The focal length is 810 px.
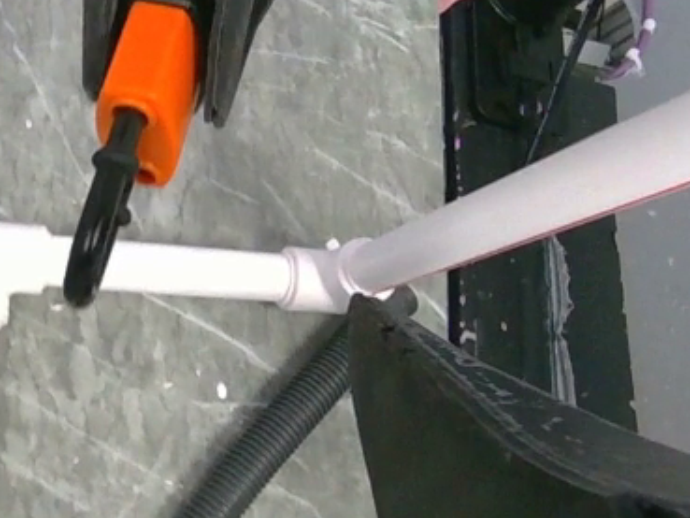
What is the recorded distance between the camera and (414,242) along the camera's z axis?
0.36 m

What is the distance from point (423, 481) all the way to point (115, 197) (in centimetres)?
8.9

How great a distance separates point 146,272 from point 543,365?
0.819ft

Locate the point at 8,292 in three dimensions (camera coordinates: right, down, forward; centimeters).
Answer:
(-15.4, 1.6, 35.2)

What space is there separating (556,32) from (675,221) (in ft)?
0.49

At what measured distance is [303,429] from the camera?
40.8 cm

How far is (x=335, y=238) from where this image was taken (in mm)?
470

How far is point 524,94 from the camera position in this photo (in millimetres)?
548

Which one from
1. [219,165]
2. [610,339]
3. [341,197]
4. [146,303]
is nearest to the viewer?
[146,303]

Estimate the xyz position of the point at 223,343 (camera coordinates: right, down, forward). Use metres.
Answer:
(-0.064, 0.044, 0.422)

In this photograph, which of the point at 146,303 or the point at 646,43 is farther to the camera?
the point at 646,43

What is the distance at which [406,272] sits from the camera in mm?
372

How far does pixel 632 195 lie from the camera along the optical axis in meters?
0.27

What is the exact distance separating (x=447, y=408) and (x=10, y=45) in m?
0.38

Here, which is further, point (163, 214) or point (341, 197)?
point (341, 197)

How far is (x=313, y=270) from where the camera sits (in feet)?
1.38

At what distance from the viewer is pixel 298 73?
0.49 m

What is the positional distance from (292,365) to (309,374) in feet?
0.07

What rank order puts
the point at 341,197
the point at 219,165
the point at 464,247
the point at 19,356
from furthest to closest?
the point at 341,197 → the point at 219,165 → the point at 19,356 → the point at 464,247

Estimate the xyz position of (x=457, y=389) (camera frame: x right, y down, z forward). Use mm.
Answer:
(13, 16, 104)

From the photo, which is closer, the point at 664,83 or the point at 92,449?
the point at 92,449

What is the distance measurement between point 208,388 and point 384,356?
0.975 feet

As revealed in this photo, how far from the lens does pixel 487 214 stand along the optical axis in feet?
1.04
